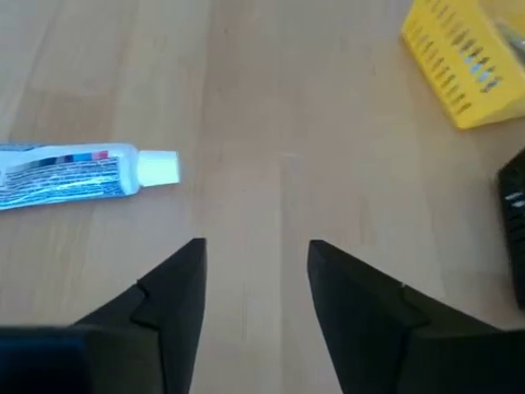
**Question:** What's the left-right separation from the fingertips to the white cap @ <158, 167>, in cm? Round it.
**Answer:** 4 centimetres left.

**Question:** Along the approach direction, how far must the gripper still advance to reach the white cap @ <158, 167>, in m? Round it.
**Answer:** 0.07 metres.

